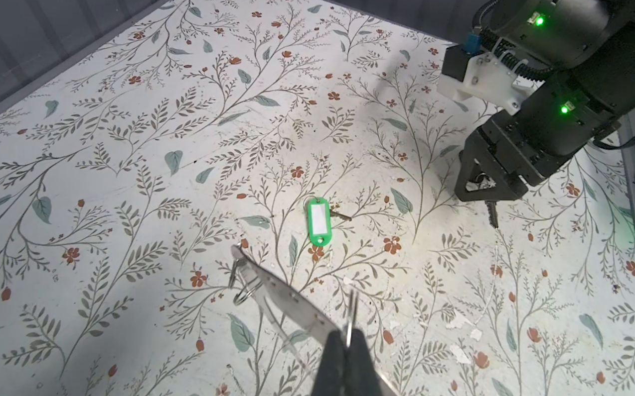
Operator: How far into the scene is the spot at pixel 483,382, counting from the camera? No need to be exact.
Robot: I'd say 28 cm.
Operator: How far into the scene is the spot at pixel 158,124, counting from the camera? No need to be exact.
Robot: I'd say 40 cm.
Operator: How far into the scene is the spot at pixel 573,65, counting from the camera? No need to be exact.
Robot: I'd say 21 cm.
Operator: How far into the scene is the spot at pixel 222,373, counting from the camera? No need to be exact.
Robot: I'd say 28 cm.
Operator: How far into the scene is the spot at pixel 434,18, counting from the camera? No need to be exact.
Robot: I'd say 57 cm.
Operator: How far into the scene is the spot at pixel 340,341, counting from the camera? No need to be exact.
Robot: I'd say 9 cm.
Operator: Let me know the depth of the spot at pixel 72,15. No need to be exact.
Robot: Roughly 46 cm from the viewpoint.
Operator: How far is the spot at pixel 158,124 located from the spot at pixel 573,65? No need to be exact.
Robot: roughly 41 cm
